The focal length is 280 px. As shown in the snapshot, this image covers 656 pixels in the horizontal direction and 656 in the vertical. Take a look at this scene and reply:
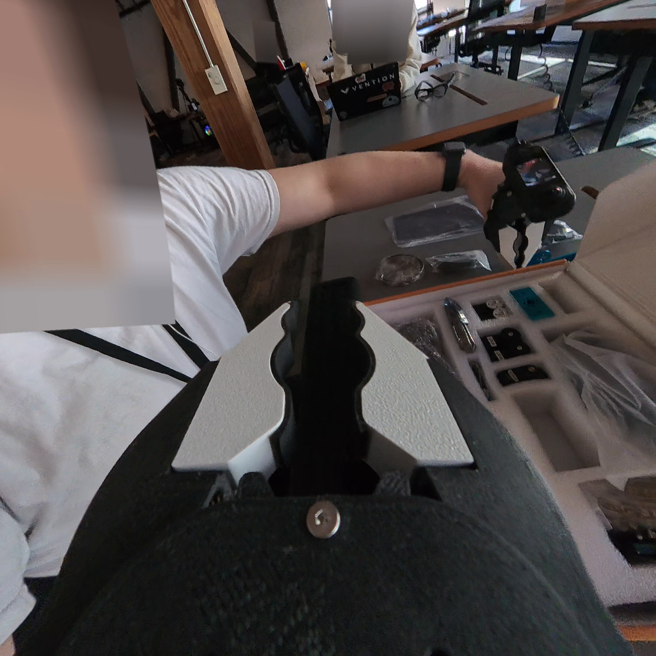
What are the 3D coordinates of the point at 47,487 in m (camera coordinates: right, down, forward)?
(-0.236, 0.134, 0.231)

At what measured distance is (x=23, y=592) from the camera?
0.209 metres

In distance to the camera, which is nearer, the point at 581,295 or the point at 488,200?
the point at 581,295

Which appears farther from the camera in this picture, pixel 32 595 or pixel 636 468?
pixel 32 595

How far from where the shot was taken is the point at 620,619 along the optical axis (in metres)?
0.174

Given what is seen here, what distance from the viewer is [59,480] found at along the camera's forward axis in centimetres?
23.6

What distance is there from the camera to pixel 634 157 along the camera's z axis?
24.56 inches

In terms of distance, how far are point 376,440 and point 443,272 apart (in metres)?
0.530

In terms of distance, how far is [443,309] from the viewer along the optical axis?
0.387m

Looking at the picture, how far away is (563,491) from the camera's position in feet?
0.731

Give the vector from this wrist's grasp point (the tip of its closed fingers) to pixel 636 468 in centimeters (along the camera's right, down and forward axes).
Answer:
(22.0, 11.3, 4.2)

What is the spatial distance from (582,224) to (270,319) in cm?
67.6

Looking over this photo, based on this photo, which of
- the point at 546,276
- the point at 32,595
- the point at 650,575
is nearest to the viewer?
the point at 650,575

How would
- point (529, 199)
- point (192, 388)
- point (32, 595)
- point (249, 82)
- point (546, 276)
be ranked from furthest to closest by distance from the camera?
point (249, 82)
point (546, 276)
point (529, 199)
point (32, 595)
point (192, 388)

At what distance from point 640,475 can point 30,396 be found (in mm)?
479

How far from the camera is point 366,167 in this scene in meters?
0.443

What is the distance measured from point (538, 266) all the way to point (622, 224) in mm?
89

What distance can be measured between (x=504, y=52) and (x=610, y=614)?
6.648 metres

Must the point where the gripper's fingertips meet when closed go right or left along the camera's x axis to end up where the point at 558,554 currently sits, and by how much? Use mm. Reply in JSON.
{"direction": "right", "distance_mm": 43}

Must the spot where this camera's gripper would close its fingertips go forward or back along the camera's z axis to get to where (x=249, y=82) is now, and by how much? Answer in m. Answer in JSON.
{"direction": "forward", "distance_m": 3.380}

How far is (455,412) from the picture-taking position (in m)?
0.076

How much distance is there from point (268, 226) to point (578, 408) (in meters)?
0.446

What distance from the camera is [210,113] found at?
1864mm

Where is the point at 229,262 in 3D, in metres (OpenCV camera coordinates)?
(-0.159, -0.106, 0.445)

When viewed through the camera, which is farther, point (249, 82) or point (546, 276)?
point (249, 82)

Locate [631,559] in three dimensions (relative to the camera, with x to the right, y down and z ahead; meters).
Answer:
(0.218, 0.167, 0.198)

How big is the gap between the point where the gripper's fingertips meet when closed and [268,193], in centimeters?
34.5
